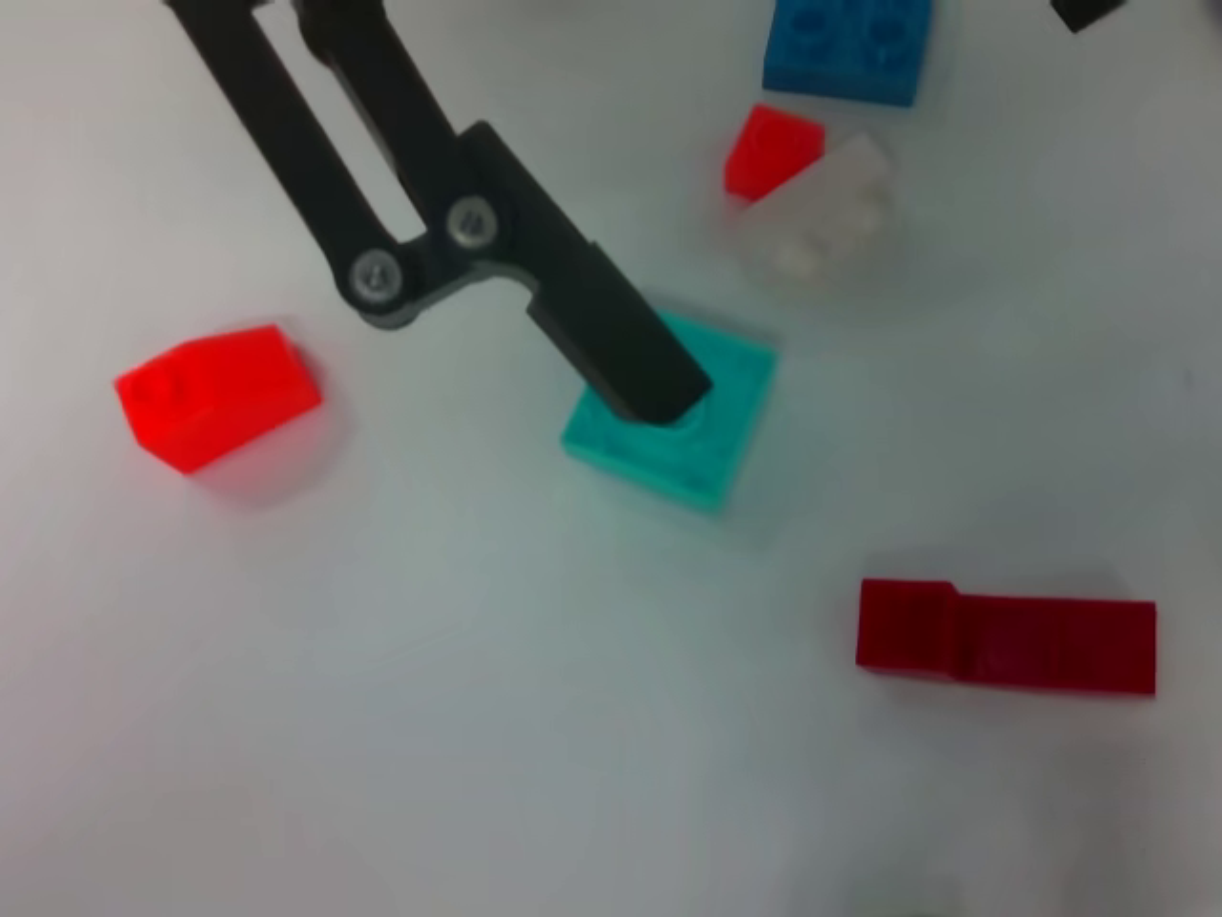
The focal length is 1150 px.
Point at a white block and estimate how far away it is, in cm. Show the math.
Position in the image: (825, 211)
Opposite edges: (750, 267), (890, 168)
Span in pixels = sqrt((890 - 750)^2 + (267 - 168)^2) = 171 px
True span ≈ 3.2 cm
Distance = focal length * true span / span in pixels = 1150 * 3.2 / 171 = 21.5 cm
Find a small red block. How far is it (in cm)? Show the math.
Position in the image: (201, 400)
Opposite edges: (136, 434), (293, 351)
Span in pixels = sqrt((293 - 136)^2 + (434 - 351)^2) = 178 px
True span ≈ 3.3 cm
Distance = focal length * true span / span in pixels = 1150 * 3.3 / 178 = 21.3 cm
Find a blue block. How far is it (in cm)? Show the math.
Position in the image: (842, 48)
Opposite edges: (772, 35), (924, 54)
Span in pixels = sqrt((924 - 772)^2 + (54 - 35)^2) = 153 px
True span ≈ 3.0 cm
Distance = focal length * true span / span in pixels = 1150 * 3.0 / 153 = 22.5 cm
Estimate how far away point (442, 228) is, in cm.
13.8
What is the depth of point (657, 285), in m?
0.235
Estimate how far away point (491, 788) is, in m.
0.209
